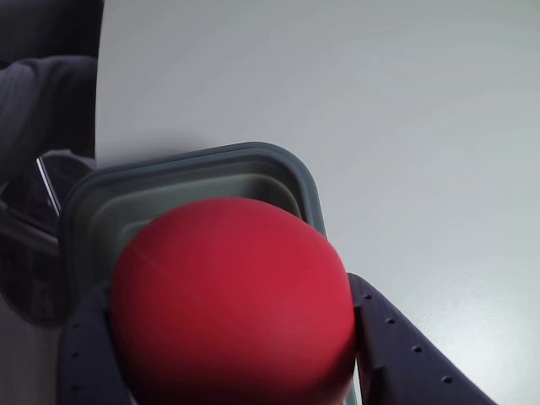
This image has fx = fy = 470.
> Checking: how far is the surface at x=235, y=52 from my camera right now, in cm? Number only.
31.3
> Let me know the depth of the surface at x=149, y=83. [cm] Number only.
29.8
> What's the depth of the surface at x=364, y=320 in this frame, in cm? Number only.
10.9
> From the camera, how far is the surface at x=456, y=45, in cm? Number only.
32.7
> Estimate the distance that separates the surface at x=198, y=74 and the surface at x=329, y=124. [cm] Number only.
9.7
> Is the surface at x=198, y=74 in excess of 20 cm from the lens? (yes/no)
yes
